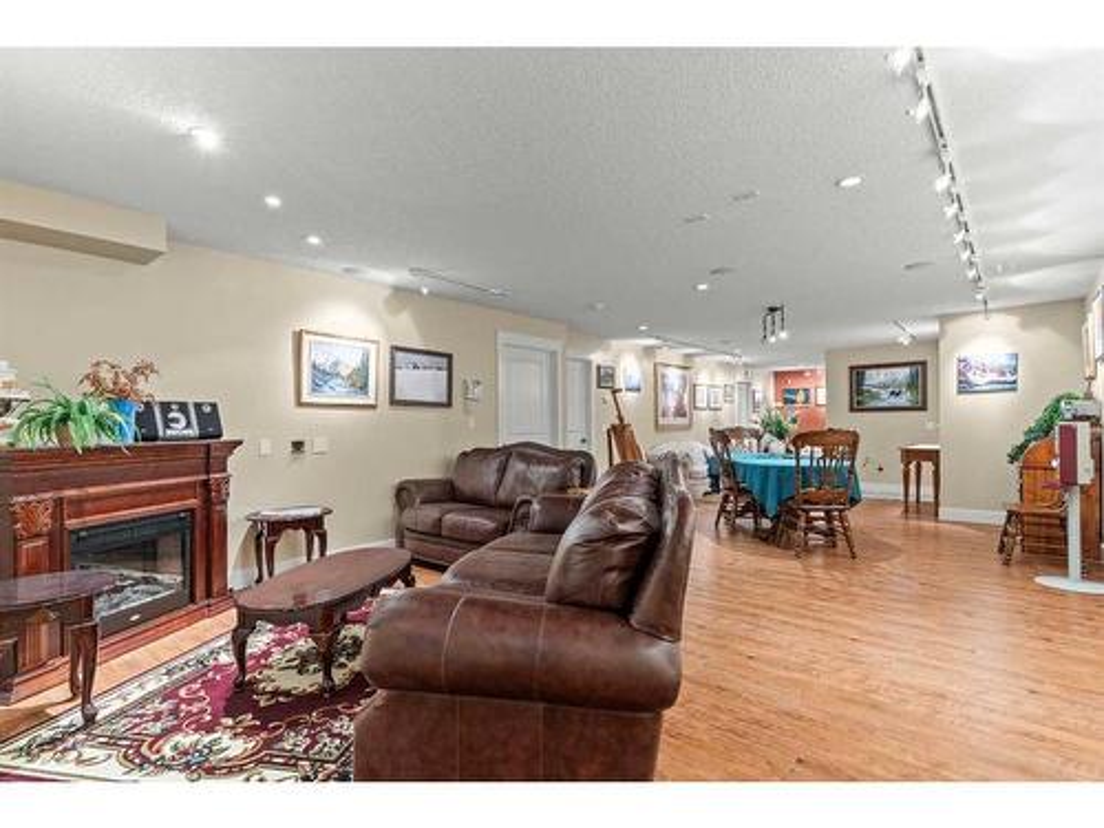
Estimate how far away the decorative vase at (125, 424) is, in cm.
301.8
